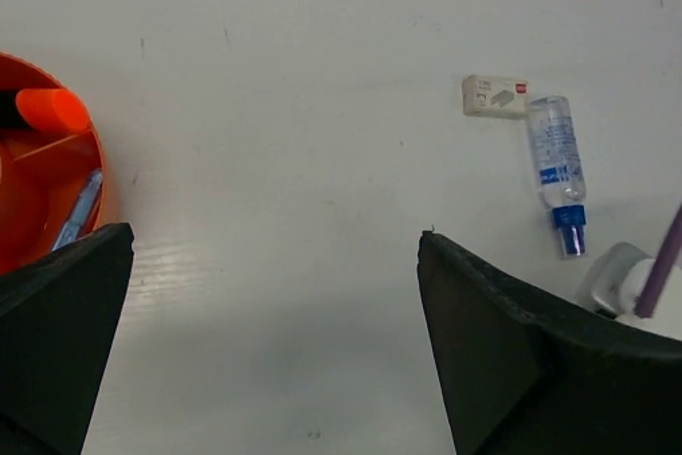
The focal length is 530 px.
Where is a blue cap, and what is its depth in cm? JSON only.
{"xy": [568, 216], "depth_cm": 41.4}
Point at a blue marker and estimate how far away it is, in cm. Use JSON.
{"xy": [82, 208], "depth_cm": 29.9}
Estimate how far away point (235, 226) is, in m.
0.376
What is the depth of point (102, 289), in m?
0.128
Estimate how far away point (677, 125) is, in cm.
48.5
